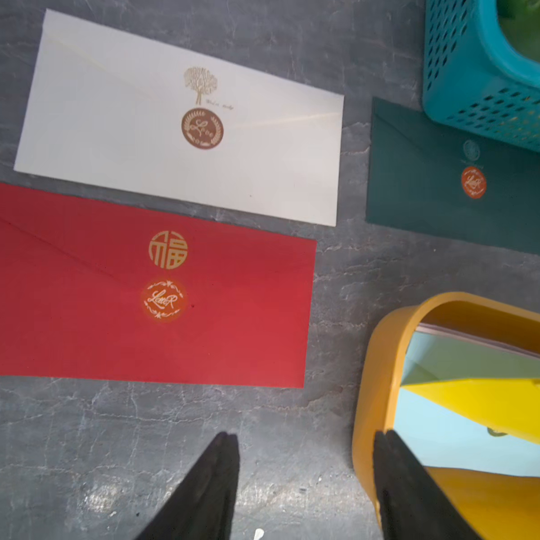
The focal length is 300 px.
Which sideways move, left or right, lines the gripper up with the green envelope near x=453, y=184? -> right
Picture the camera frozen in place: which way must the white envelope near x=111, y=132 move to reach the horizontal centre of the image? -> right
which way does the green envelope near x=453, y=184 need to move to get to the red envelope near x=102, y=289? left or right? -> left
